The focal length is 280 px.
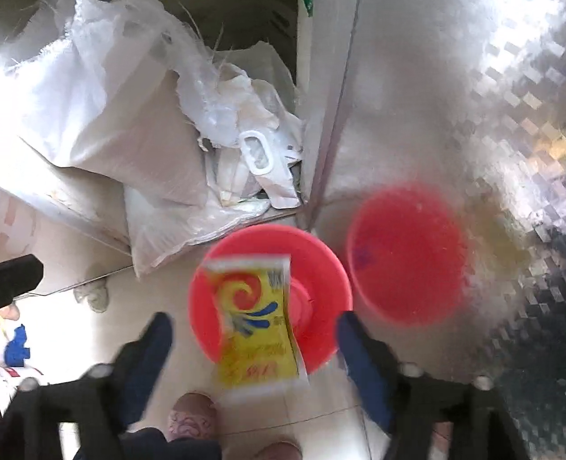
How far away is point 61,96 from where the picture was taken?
0.172m

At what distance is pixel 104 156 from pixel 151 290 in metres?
0.398

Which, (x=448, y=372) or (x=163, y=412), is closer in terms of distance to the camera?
(x=448, y=372)

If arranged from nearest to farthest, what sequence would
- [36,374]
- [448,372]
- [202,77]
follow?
[448,372]
[202,77]
[36,374]

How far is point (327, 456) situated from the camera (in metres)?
0.459

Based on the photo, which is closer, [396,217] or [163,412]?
[396,217]

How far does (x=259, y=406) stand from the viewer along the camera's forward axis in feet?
1.652

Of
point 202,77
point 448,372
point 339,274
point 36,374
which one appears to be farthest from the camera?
point 36,374

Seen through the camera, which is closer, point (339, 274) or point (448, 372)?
point (448, 372)

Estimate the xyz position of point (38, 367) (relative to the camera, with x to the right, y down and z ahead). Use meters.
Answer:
(-0.739, 0.418, 0.498)

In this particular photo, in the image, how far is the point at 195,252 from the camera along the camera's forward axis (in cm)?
60.4

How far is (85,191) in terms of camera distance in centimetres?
34.4

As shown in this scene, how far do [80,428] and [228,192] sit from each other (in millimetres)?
451

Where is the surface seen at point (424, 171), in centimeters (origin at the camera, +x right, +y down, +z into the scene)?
(8.4, -3.5, 14.5)

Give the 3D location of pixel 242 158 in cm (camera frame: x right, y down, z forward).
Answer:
(-6.1, -11.0, 40.5)

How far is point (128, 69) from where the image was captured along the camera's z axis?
18.2 centimetres

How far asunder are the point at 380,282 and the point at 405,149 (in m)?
0.150

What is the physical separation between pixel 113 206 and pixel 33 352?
0.627m

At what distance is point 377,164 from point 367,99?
5.1cm

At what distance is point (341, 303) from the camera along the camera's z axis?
362mm

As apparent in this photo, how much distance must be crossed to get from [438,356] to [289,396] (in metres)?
0.447

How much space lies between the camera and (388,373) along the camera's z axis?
0.249ft

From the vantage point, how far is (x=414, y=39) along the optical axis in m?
0.101
